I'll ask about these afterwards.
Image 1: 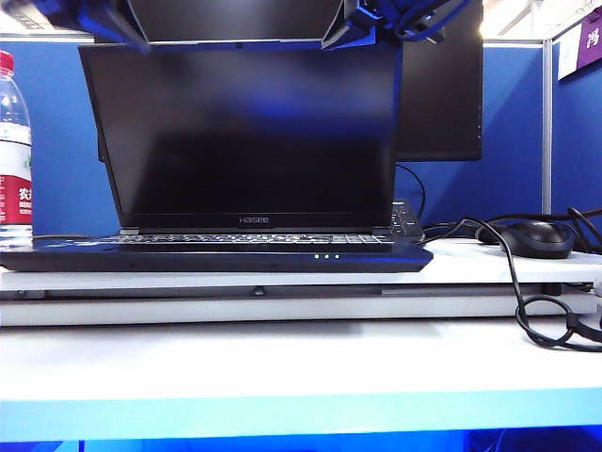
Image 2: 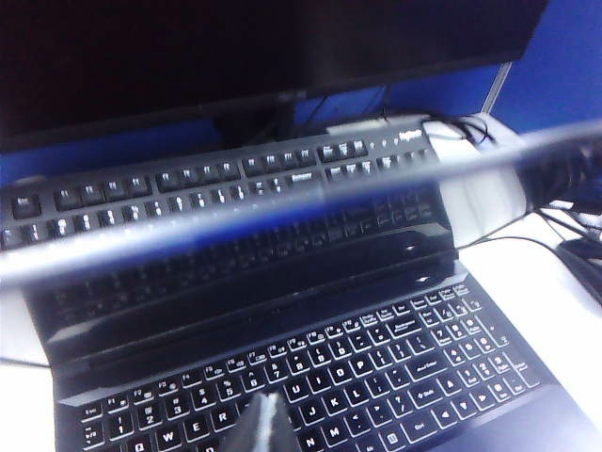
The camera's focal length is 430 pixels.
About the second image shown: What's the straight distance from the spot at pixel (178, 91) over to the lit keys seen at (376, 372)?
around 26.6 cm
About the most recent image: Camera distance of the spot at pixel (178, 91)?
around 32.8 cm
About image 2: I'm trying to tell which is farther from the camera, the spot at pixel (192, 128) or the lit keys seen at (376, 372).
the spot at pixel (192, 128)
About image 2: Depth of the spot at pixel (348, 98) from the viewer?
around 61.4 cm
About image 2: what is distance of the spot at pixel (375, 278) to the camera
around 39.9 cm
